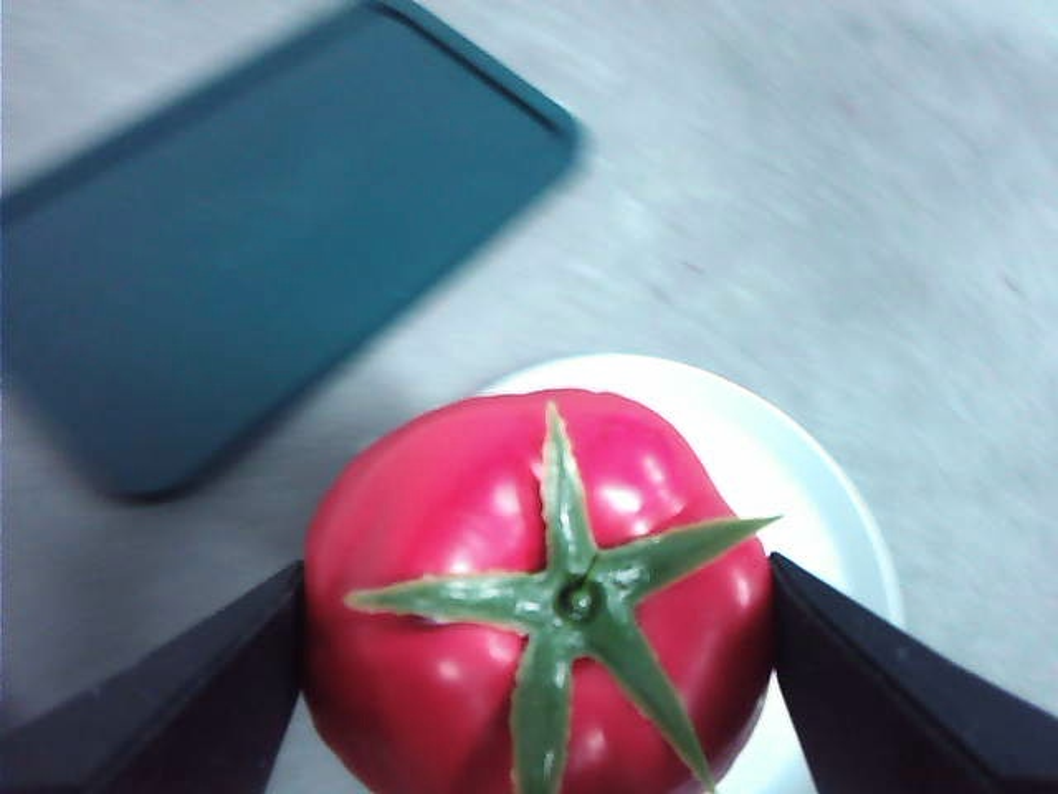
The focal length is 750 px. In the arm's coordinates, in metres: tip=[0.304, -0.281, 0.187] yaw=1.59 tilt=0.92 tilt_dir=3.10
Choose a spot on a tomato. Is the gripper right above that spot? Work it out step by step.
Tomato: pixel (538, 597)
Where the gripper would land: (547, 578)
Gap right in the image ≈ -0.003 m
Gap up in the image ≈ -0.010 m
Image right, in the arm's axes = (cos(yaw), sin(yaw)) = (cos(1.59), sin(1.59)) = (-0.019, 1.000)
Image up, in the arm's axes = (-sin(yaw), cos(yaw)) = (-1.000, -0.019)
Move = gap right × image right + gap up × image up = -0.003 × (-0.019, 1.000) + (-0.010) × (-1.000, -0.019) = (0.010, -0.003) m
Goal = tip + move = (0.304, -0.281) + (0.010, -0.003) = (0.314, -0.284) m
Distance to move = √(0.010² + (-0.003)²) = 0.010 m
Lined up (within 0.02 m)? 0.010 < 0.02, so yes
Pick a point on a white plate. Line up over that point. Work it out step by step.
White plate: pixel (827, 498)
Where the gripper would land: (547, 578)
Gap right in the image ≈ 0.124 m
Gap up in the image ≈ 0.085 m
Image right, in the arm's axes = (cos(yaw), sin(yaw)) = (cos(1.59), sin(1.59)) = (-0.019, 1.000)
Image up, in the arm's axes = (-sin(yaw), cos(yaw)) = (-1.000, -0.019)
Move = gap right × image right + gap up × image up = 0.124 × (-0.019, 1.000) + 0.085 × (-1.000, -0.019) = (-0.087, 0.122) m
Goal = tip + move = (0.304, -0.281) + (-0.087, 0.122) = (0.217, -0.159) m
Distance to move = √((-0.087)² + 0.122²) = 0.150 m
Lined up to begin with (within 0.02 m)? 0.150 ≥ 0.02, so no
